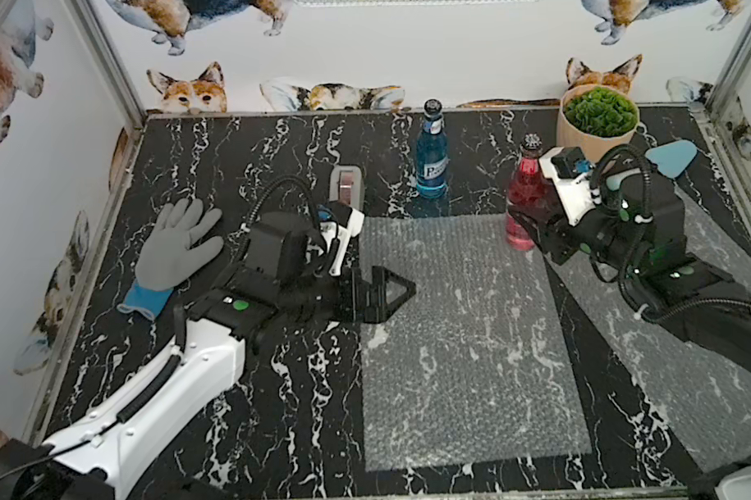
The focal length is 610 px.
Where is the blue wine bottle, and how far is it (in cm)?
(432, 145), 100.8 cm
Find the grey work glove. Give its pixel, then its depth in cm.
(179, 243), 103.1 cm
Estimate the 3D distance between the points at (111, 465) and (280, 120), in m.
0.851
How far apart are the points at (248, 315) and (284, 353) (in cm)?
34.0
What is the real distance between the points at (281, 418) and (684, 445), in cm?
55.2
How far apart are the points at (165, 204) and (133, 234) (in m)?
0.074
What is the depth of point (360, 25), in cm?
114.7
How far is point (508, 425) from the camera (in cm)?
84.7
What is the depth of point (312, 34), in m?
1.160
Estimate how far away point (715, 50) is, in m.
1.174
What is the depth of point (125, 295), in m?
0.978
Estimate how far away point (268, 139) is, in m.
1.203
